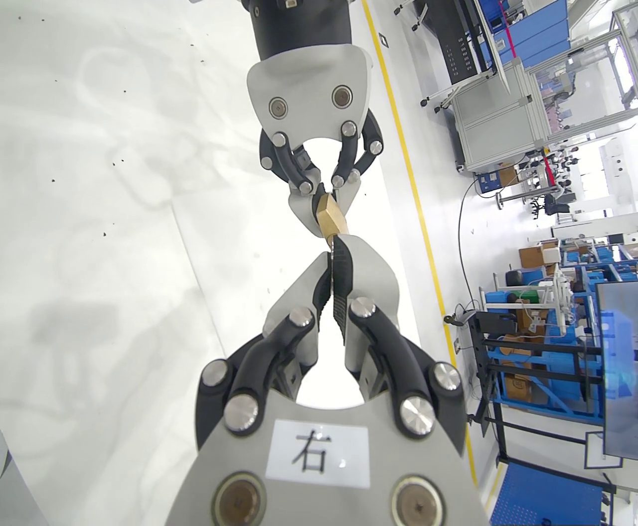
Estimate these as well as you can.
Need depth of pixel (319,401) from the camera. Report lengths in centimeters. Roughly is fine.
34 centimeters

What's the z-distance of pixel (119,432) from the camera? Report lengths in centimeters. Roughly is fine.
21 centimeters

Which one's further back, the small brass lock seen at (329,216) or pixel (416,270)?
Pixel (416,270)

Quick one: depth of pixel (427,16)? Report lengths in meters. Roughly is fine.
2.59 meters

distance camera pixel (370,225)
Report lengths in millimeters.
466 millimeters

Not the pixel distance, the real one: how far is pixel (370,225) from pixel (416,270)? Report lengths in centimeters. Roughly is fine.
162 centimeters

